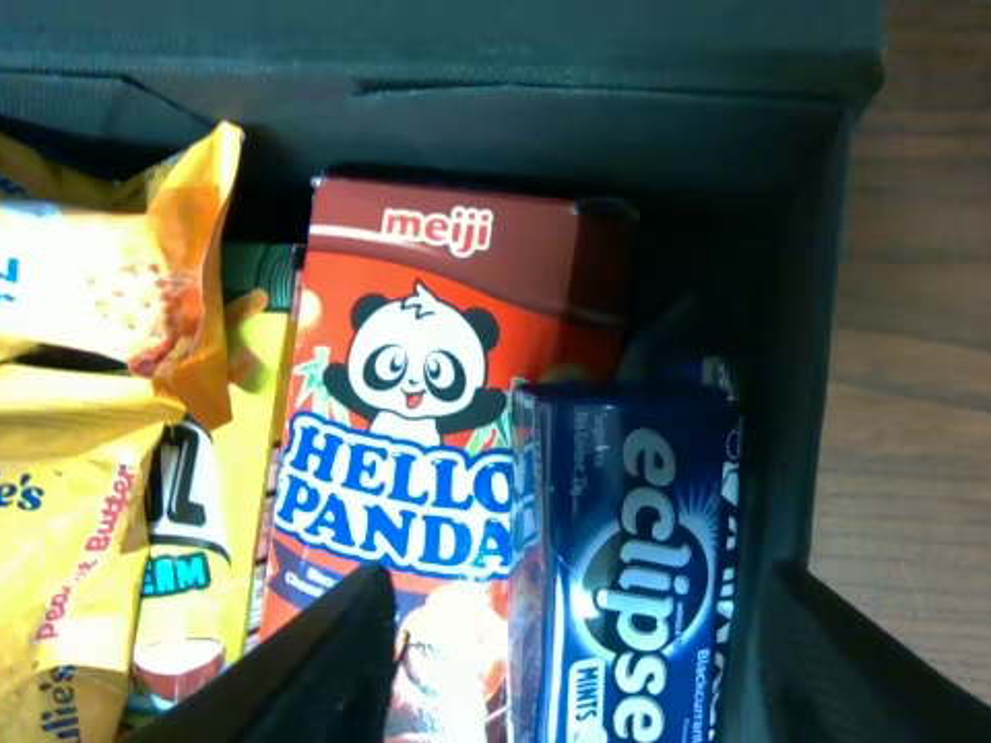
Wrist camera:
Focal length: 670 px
[INFO] required lateral move for the yellow snack pack located at 34,436: left
[INFO] gripper approach distance the blue Eclipse gum pack located at 622,587: 1.8 cm
[INFO] axial distance tip to the Hello Panda box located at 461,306: 5.6 cm
[INFO] gripper line to the Hello Panda box, vertical (wrist cam): up 2.6 cm
[INFO] gripper approach offset of the yellow snack pack located at 34,436: 4.7 cm
